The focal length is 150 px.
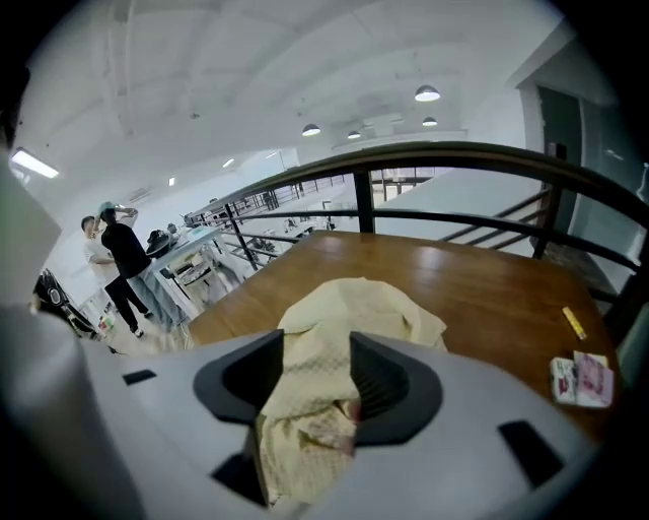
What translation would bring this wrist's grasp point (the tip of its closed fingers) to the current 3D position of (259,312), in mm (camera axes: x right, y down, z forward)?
(-123, 68, 224)

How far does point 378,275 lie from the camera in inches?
13.51

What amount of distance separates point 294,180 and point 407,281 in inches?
25.38

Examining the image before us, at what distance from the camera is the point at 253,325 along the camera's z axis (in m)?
0.300

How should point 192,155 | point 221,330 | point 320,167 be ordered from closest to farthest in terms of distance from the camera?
point 221,330, point 320,167, point 192,155

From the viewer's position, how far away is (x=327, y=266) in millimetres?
427

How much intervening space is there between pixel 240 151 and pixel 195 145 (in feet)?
4.287

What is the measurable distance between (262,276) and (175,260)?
1.296m

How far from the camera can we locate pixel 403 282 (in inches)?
11.96

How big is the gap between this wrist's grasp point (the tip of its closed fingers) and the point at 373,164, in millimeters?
541

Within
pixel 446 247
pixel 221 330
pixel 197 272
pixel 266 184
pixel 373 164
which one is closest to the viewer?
pixel 221 330

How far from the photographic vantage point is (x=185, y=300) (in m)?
1.753

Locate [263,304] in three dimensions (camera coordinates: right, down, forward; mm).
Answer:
(-126, 107, 351)

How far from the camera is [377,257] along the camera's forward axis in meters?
0.404

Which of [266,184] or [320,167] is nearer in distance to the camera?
[320,167]

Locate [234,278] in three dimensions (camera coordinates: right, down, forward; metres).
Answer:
(-1.135, 0.266, 2.001)

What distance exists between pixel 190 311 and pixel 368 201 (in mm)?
1895

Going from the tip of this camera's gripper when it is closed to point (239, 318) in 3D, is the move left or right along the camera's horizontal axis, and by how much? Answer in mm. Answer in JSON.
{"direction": "left", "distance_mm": 169}

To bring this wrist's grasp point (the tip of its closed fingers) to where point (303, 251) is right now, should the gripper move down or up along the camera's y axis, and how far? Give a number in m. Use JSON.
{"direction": "up", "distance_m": 0.083}

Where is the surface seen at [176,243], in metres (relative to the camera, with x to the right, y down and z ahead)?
(-1.663, -0.199, 1.461)

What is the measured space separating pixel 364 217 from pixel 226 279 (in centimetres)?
212.3

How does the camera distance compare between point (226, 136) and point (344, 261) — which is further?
point (226, 136)

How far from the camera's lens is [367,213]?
56.3cm

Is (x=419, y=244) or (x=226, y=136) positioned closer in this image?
(x=419, y=244)

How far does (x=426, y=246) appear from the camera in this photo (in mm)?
386

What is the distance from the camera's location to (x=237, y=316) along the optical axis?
0.331m

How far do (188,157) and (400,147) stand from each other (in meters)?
4.611
